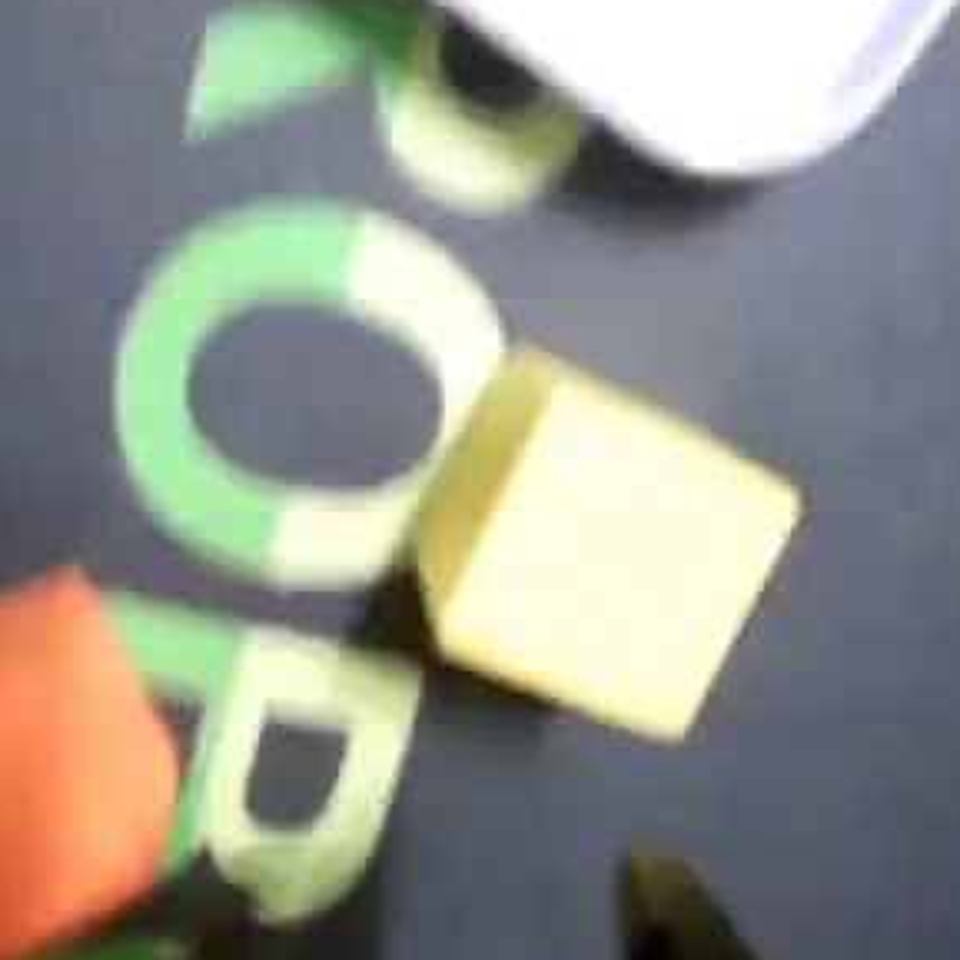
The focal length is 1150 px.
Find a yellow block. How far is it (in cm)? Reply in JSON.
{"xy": [592, 539], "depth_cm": 10.8}
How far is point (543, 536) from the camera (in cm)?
10.7
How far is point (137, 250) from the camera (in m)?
0.120
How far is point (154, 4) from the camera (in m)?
0.115
